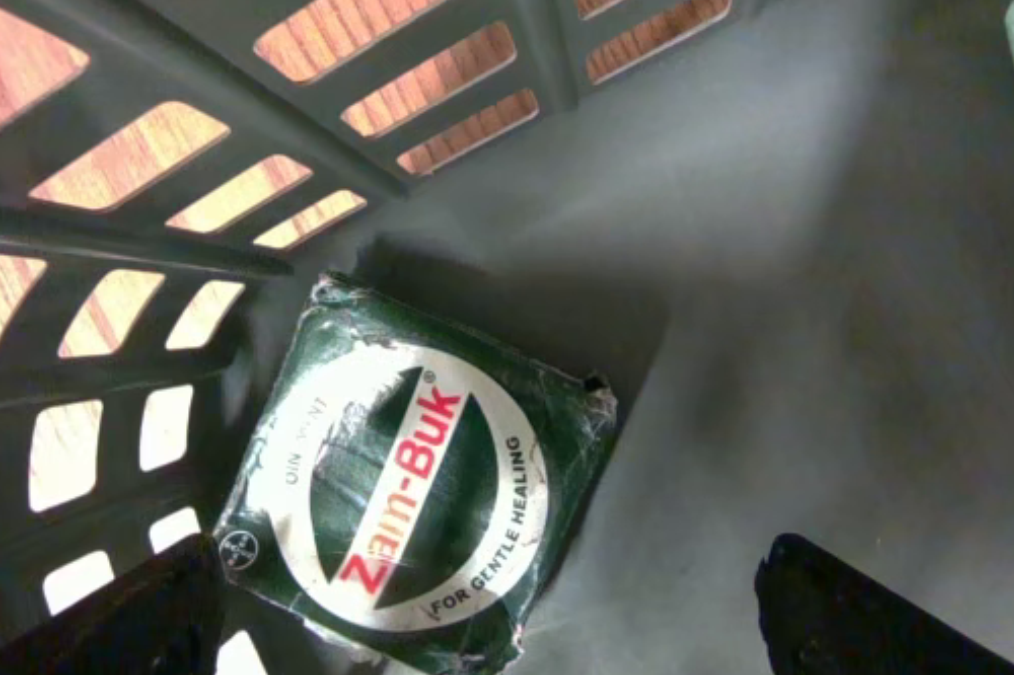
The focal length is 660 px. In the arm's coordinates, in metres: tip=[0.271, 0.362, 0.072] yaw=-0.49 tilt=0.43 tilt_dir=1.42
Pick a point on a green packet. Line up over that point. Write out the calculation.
Green packet: at (428, 451)
Where the gripper would land: (505, 505)
Error right in the picture ≈ -0.015 m
Error up in the picture ≈ 0.011 m
Picture right, in the arm's axes = (cos(yaw), sin(yaw)) = (cos(-0.49), sin(-0.49)) = (0.882, -0.471)
Picture up, in the arm's axes = (-sin(yaw), cos(yaw)) = (0.471, 0.882)
Move = error right × picture right + error up × picture up = -0.015 × (0.882, -0.471) + 0.011 × (0.471, 0.882) = (-0.008, 0.017) m
New position = tip + move = (0.271, 0.362) + (-0.008, 0.017) = (0.263, 0.379) m
Length of the move = √((-0.008)² + 0.017²) = 0.019 m
Already lined up (within 0.02 m)? 0.019 < 0.02, so yes
